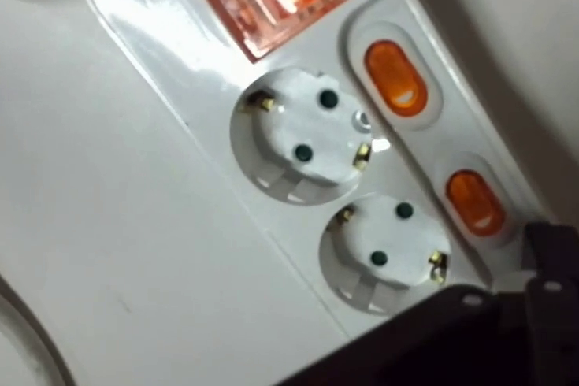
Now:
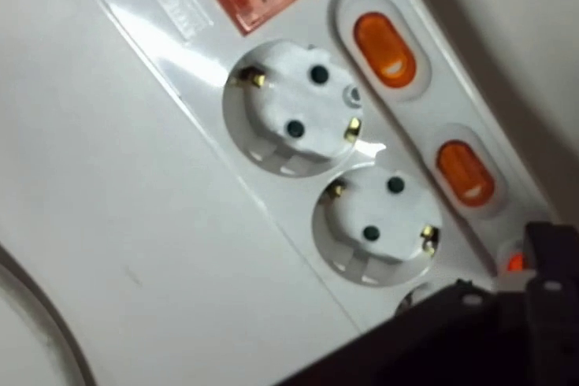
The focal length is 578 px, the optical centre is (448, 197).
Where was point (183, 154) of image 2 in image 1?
[185, 184]
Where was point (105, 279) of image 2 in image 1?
[100, 305]
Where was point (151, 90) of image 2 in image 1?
[155, 119]
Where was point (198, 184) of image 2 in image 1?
[200, 214]
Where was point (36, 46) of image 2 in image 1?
[39, 70]
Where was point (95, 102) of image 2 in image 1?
[97, 129]
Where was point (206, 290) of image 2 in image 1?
[203, 320]
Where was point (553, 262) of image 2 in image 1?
on the gripper
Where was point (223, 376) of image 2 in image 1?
out of view
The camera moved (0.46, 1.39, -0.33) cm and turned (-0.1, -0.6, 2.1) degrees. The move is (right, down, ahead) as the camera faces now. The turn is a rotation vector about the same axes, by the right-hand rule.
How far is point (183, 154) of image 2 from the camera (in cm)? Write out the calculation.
Same point in image 1: (185, 184)
Lens distortion: small
Corrected for the turn = (185, 184) rotated by (0.1, 0.6, -2.1) degrees = (192, 193)
Parallax in y = 193 - 154 = 39 px
Pixels from centre = 193 - 197 = -4 px
Depth = (focal length * move down - pixels from centre * move ahead) / parallax = (578 * 1.39 - (-4) * (-0.33)) / 39 = (803.42 - 1.32) / 39 = 802.1 / 39 = 20.6 cm
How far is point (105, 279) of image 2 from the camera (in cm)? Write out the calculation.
Same point in image 1: (100, 305)
Lens distortion: small
Corrected for the turn = (100, 305) rotated by (0.1, 0.6, -2.1) degrees = (112, 316)
Parallax in y = 316 - 279 = 37 px
Pixels from centre = 316 - 197 = 119 px
Depth = (focal length * move down - pixels from centre * move ahead) / parallax = (578 * 1.39 - 119 * (-0.33)) / 37 = (803.42 - (-39.27)) / 37 = 842.69 / 37 = 22.8 cm
